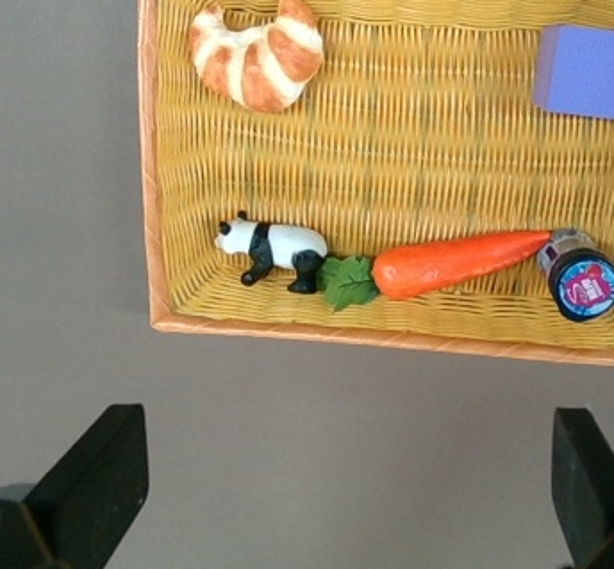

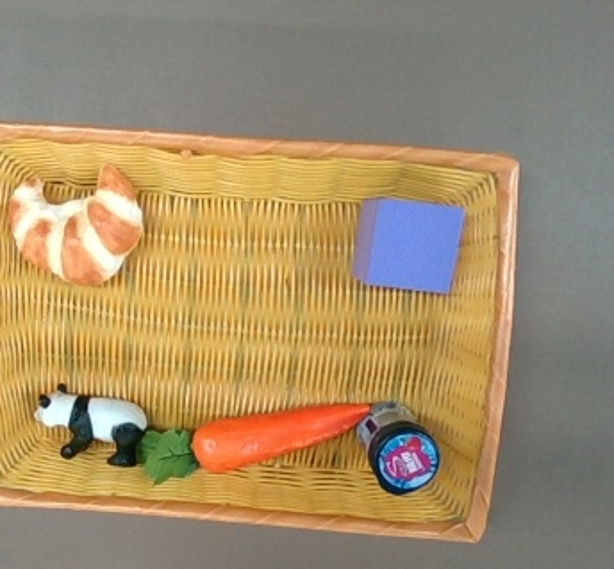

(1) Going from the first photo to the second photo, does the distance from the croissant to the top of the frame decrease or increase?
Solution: Increase
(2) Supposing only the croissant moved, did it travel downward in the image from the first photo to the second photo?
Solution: Yes
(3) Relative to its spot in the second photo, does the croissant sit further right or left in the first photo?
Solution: Right
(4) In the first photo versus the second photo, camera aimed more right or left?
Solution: Left
